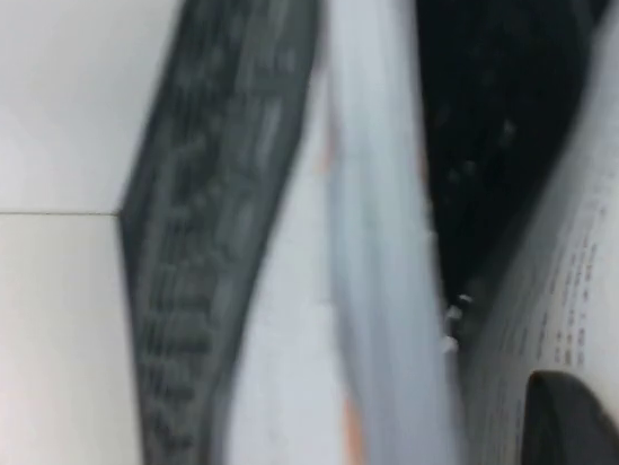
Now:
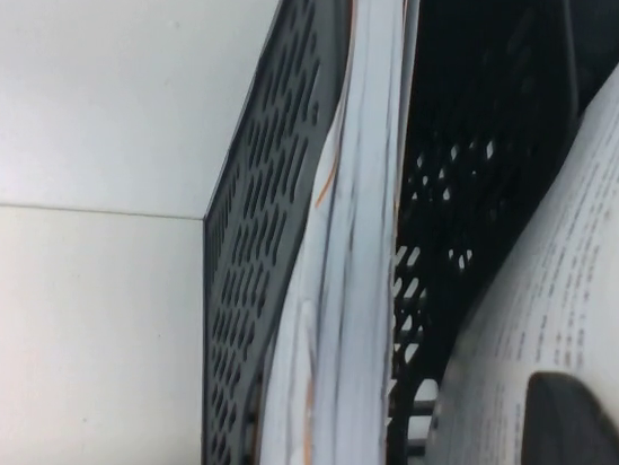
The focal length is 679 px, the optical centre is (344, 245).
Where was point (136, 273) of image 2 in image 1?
[39, 284]
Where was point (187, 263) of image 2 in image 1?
[99, 267]
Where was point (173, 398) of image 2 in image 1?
[98, 425]
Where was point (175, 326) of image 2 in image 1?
[92, 341]
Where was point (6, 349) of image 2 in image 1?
out of view
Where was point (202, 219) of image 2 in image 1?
[112, 214]
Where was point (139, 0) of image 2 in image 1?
out of view
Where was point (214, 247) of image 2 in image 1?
[133, 245]
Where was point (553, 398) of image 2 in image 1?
on the gripper
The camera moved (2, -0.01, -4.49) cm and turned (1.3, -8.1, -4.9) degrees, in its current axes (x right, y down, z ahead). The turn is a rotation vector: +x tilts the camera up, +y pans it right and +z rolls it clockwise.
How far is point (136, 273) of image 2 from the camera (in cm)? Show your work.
Match in image 1: (39, 284)
Lens distortion: small
Corrected for the turn = (39, 284) rotated by (-1.3, 8.1, 4.9) degrees = (145, 276)
Shift in x = 145 - 136 = 9 px, too small to triangulate
Depth ≈ 45.6 cm
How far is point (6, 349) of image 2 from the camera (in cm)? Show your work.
Match in image 1: out of view, so can't triangulate
Depth ≈ 41.0 cm
